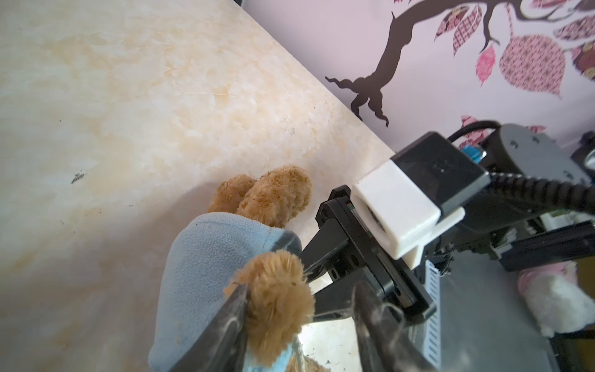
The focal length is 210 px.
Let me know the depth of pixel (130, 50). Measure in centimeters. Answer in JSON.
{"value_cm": 34.9}
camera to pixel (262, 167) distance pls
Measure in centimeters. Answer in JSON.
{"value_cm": 36.1}
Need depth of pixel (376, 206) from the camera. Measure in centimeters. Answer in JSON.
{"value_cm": 9.3}
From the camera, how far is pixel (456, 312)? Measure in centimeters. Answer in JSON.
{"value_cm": 40.9}
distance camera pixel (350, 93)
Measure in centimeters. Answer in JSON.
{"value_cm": 68.3}
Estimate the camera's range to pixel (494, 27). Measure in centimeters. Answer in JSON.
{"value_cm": 46.5}
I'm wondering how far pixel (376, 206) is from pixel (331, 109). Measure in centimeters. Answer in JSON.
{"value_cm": 52.3}
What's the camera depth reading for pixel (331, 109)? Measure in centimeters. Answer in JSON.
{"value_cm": 57.9}
